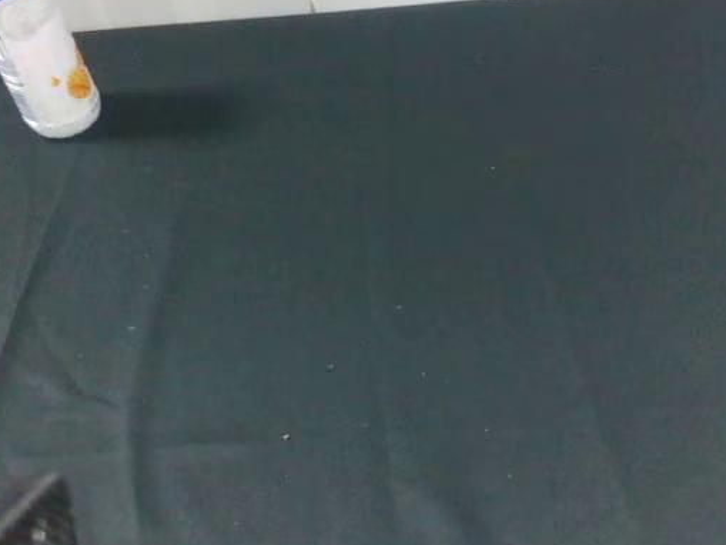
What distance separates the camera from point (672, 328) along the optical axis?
0.436m

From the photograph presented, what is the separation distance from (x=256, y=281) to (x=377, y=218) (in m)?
0.080

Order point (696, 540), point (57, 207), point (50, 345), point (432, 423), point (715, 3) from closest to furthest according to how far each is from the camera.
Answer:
point (696, 540)
point (432, 423)
point (50, 345)
point (57, 207)
point (715, 3)

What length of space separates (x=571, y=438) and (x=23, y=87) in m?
0.388

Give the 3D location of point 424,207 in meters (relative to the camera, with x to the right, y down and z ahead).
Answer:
(0.036, -0.038, 0.508)

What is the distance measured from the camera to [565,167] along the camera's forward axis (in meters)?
0.517

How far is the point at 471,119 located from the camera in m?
0.553

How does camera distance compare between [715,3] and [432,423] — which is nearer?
[432,423]

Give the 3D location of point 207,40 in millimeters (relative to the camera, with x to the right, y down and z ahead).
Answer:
(-112, -168, 635)

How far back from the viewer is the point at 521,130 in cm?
54.2

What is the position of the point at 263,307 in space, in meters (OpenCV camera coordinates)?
(-0.054, 0.019, 0.472)

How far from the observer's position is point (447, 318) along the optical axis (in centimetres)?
45.4

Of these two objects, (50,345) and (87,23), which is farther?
(87,23)

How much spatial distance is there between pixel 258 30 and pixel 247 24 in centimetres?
1.1

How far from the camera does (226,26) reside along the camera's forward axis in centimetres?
64.2

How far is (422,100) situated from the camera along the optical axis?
0.570 meters

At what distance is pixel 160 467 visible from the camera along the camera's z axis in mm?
416

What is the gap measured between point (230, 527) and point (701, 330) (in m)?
0.247

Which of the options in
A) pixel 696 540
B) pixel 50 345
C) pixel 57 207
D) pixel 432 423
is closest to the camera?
pixel 696 540

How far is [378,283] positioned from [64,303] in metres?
0.176

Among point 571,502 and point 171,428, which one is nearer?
point 571,502

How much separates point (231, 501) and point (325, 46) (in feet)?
1.131

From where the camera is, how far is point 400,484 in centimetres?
39.7
